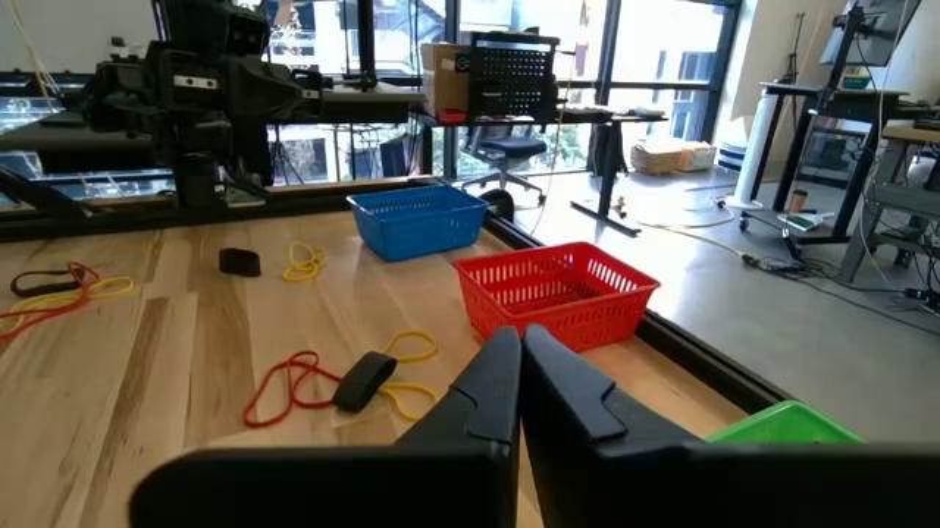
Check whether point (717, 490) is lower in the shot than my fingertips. Yes.
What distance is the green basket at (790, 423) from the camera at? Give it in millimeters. 261 millimeters.
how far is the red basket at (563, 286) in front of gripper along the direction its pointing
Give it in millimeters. 360 millimeters.
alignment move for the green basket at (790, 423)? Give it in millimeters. 162 millimeters right, 119 millimeters down.
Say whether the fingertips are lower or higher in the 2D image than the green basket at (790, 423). Higher.
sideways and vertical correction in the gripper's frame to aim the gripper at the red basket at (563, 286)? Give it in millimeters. 76 millimeters right, 140 millimeters down.
